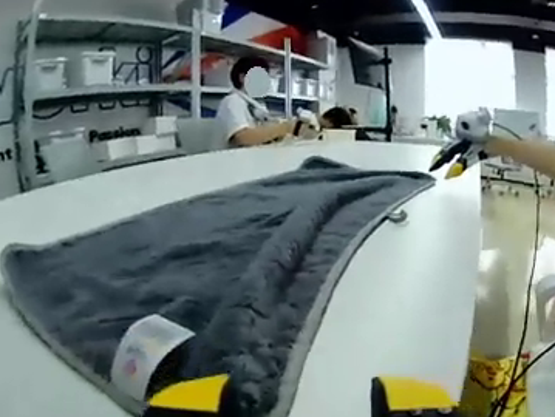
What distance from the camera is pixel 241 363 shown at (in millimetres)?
135

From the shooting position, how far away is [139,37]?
2.466 m

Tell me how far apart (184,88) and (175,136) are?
411 millimetres

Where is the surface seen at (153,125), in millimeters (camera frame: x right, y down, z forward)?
(-1039, -691, 2524)

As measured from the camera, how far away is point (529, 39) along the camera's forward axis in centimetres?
399.0

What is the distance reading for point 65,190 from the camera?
2.634 ft

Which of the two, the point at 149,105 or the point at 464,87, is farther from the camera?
the point at 464,87

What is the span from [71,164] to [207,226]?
1.464 m

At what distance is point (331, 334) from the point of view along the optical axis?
0.618 feet

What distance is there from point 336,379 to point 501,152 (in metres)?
0.694

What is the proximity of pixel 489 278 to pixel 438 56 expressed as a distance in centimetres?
486.2

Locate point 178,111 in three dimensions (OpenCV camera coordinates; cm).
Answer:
(-103.7, -99.9, 317.3)

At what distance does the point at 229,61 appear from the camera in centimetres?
354.6

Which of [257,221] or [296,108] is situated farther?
[296,108]

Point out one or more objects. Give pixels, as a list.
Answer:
- towel (237, 266)

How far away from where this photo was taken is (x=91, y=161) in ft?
5.308

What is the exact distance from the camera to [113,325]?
0.179 meters

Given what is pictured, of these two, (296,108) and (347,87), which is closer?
(296,108)
